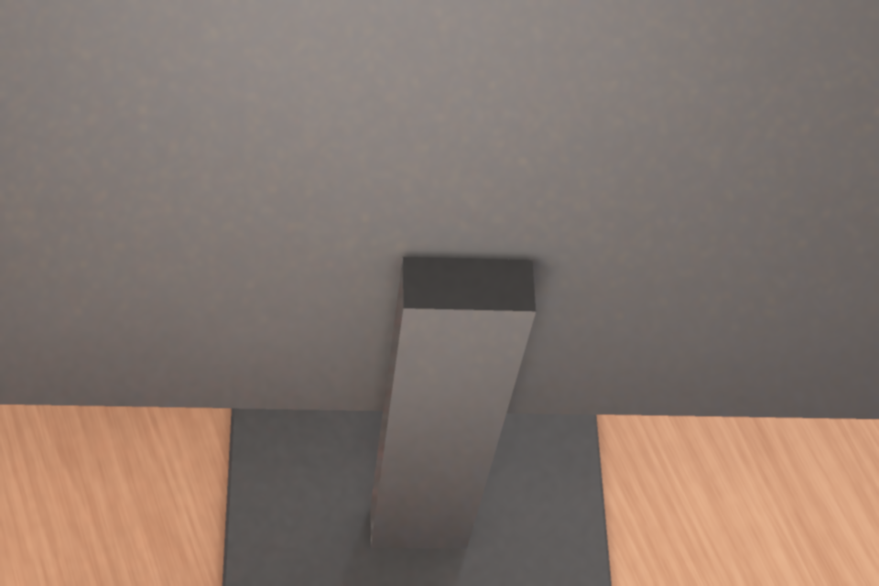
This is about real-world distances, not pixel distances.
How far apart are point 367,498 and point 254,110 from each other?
36.9 centimetres

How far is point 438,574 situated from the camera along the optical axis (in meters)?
0.830

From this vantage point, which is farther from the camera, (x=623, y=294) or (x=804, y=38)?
(x=623, y=294)

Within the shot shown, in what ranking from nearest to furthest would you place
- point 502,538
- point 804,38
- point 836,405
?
1. point 804,38
2. point 836,405
3. point 502,538

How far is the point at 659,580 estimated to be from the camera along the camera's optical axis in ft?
2.791

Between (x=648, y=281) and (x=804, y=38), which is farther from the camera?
(x=648, y=281)

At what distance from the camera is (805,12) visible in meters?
0.494

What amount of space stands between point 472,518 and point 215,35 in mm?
382

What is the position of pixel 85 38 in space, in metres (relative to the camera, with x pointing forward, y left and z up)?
(0.496, 0.119, 0.086)

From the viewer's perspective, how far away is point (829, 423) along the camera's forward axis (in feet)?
2.998

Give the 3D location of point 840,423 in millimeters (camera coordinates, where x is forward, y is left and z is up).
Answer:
(914, -249, -81)

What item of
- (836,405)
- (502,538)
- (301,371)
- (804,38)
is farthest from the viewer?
(502,538)

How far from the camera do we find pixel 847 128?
55.0cm

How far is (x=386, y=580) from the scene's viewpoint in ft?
2.708

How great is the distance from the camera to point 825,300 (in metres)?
0.660

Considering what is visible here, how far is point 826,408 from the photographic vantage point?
2.478 ft

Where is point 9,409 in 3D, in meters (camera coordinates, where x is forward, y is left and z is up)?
(0.869, 0.254, -0.069)

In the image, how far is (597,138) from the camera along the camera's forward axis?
0.551m

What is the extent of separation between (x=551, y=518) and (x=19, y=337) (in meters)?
0.334

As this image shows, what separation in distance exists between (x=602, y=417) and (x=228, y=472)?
0.753ft

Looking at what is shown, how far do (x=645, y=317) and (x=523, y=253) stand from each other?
0.082 meters

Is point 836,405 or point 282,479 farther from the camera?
point 282,479

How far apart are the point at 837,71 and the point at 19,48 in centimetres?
28.4
